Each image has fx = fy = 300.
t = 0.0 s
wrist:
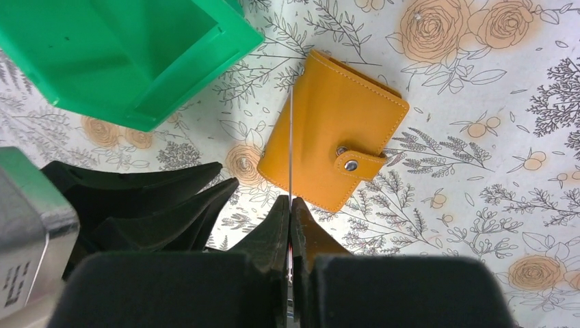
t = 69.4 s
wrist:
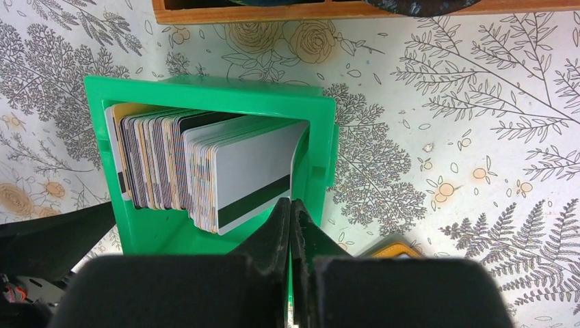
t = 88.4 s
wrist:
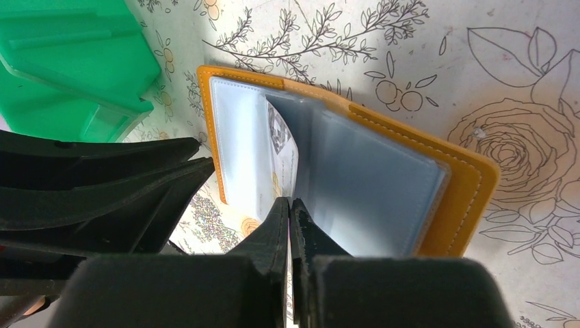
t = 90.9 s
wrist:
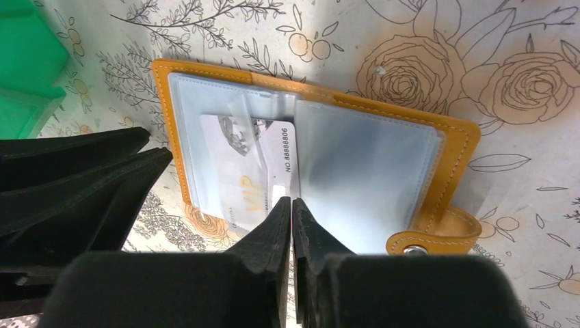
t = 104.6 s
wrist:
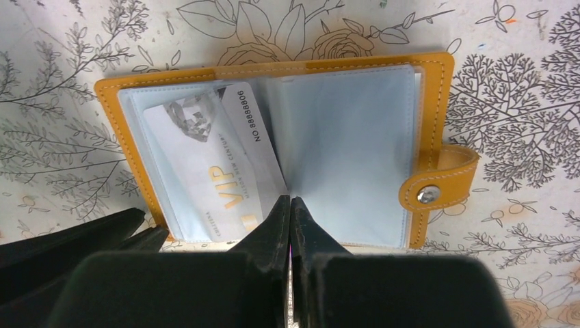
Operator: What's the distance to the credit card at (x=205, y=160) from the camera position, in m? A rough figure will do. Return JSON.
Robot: {"result_m": 0.15}
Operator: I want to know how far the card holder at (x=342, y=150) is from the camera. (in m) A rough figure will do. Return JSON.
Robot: {"result_m": 0.14}
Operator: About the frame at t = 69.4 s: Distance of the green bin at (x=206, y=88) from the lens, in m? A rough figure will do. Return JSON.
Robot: {"result_m": 0.13}
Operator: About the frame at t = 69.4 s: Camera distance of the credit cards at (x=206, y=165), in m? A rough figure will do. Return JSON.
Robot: {"result_m": 0.13}
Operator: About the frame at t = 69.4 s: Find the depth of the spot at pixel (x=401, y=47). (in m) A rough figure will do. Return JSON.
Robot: {"result_m": 0.18}
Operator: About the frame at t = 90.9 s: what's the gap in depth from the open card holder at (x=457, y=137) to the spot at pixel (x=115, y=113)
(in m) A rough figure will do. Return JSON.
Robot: {"result_m": 0.09}
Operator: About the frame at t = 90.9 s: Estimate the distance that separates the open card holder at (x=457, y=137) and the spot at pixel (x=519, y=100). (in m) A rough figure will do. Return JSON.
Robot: {"result_m": 0.02}
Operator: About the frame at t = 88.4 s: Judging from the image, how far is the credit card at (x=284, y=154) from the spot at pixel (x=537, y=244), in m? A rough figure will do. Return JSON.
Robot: {"result_m": 0.11}
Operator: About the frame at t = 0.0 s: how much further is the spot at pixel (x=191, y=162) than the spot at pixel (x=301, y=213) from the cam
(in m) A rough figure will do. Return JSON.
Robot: {"result_m": 0.15}
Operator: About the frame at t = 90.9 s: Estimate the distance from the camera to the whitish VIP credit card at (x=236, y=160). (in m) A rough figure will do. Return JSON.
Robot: {"result_m": 0.17}
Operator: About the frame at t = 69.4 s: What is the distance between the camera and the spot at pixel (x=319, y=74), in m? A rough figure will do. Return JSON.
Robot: {"result_m": 0.20}
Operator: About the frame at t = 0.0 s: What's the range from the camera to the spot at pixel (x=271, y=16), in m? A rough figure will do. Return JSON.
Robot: {"result_m": 0.20}
